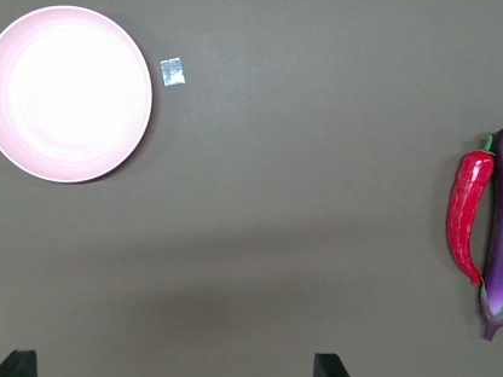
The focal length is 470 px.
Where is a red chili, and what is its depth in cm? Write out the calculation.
Position in the image: (475, 170)
Edge pixels: (462, 269), (475, 150)
Apparent size = √((475 − 462)² + (269 − 150)²) = 120 px
Actual size ≈ 14.2 cm
Depth = focal length × actual size / apparent size = 470 × 14.2 / 120 = 55.6 cm
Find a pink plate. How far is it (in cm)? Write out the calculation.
Position in the image: (64, 76)
Edge pixels: (65, 6), (65, 181)
Apparent size = 181 − 6 = 175 px
Actual size ≈ 19.8 cm
Depth = focal length × actual size / apparent size = 470 × 19.8 / 175 = 53.2 cm
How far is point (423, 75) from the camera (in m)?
0.540
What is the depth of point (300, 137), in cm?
55.1
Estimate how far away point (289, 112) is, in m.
0.548
